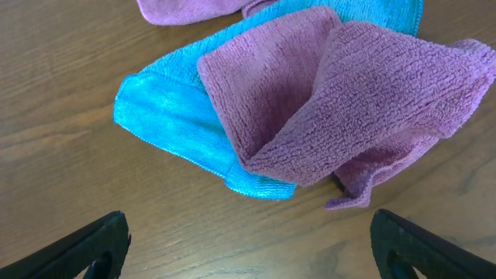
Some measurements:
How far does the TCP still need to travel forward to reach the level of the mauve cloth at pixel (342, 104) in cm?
7 cm
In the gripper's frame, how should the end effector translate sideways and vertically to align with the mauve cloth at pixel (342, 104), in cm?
right: 6 cm / up: 3 cm
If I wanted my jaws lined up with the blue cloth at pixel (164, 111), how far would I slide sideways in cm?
left: 8 cm
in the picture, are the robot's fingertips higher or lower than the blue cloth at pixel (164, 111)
lower
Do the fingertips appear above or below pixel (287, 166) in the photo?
below
